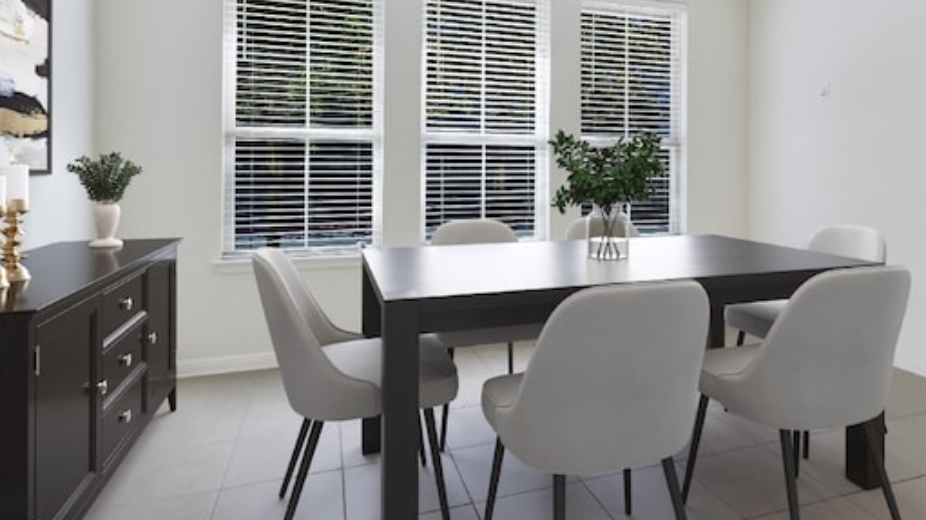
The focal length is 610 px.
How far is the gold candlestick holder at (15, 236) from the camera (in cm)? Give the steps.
Endpoints: (13, 199), (17, 284)
True size ≈ 26.7 cm
Apparent size = √((17 − 13)² + (284 − 199)²) = 85 px
Depth = focal length × true size ÷ apparent size = 610 × 26.7 ÷ 85 = 191.6 cm
